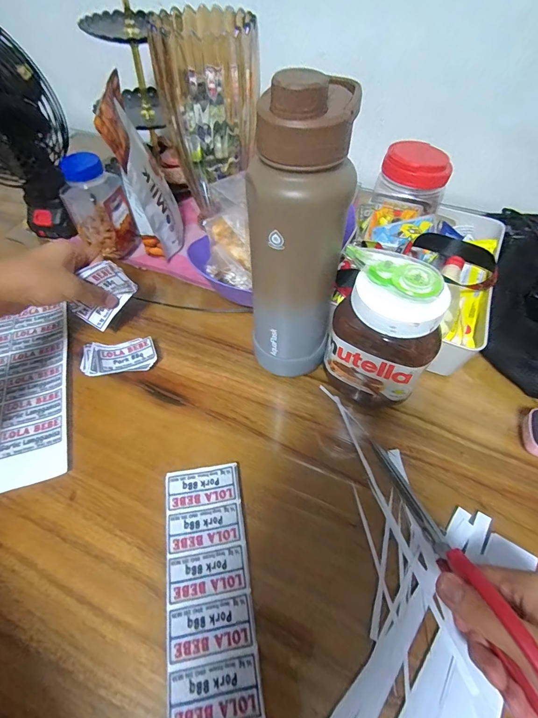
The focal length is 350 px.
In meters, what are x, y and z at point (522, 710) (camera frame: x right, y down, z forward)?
(0.171, 0.237, 0.235)

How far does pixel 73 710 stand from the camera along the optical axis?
0.270 metres

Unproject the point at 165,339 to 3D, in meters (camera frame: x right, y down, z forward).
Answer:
(-0.146, -0.028, 0.492)

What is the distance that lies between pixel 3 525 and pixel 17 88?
54.3cm

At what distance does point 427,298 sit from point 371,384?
120 mm

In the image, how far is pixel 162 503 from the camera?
0.363 metres

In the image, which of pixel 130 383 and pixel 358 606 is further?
pixel 130 383

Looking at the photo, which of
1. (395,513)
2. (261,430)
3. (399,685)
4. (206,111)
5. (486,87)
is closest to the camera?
(399,685)

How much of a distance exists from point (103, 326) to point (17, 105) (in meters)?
0.331

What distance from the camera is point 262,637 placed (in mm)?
301

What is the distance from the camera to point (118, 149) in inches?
16.45

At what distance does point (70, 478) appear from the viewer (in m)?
0.374

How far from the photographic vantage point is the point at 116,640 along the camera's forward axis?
0.969 ft

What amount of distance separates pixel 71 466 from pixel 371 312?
0.351 m

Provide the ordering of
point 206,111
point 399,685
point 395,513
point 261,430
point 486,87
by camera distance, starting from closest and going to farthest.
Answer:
1. point 399,685
2. point 395,513
3. point 261,430
4. point 206,111
5. point 486,87

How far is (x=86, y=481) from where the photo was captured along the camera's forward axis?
37.3cm

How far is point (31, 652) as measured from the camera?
290 millimetres

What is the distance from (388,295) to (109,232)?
437mm

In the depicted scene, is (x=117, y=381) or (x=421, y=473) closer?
(x=421, y=473)

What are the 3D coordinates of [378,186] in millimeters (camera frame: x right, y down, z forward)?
(157, -246, 499)

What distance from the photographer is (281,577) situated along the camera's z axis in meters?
0.327

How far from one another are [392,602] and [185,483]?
0.222 m

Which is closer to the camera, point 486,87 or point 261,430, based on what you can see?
point 261,430
